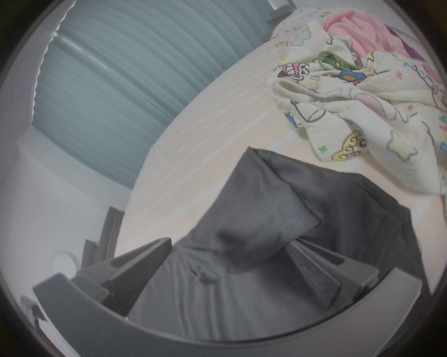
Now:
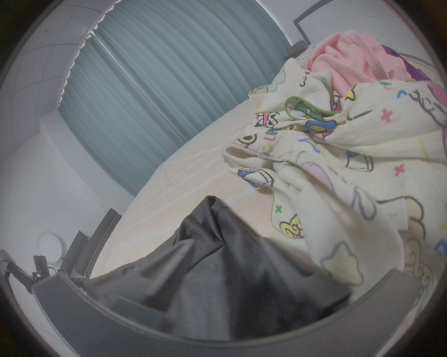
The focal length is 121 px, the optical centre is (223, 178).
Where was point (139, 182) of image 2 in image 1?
[132, 172]
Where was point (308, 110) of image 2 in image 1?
[337, 63]
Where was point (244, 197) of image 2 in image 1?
[288, 142]
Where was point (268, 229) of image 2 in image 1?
[325, 163]
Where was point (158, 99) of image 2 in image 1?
[135, 80]
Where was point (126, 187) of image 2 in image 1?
[119, 180]
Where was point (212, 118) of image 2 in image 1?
[198, 89]
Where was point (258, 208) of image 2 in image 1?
[308, 148]
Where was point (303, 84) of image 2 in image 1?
[330, 43]
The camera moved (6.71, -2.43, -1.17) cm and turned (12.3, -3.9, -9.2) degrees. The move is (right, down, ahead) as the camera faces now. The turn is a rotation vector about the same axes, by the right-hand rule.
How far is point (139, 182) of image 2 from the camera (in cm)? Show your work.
Same point in image 1: (132, 172)
Lens distortion: too large to triangulate
Estimated depth ≈ 194.8 cm
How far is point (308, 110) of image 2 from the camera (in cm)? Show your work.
Same point in image 1: (337, 63)
Lens distortion: too large to triangulate
Estimated depth ≈ 9.0 cm
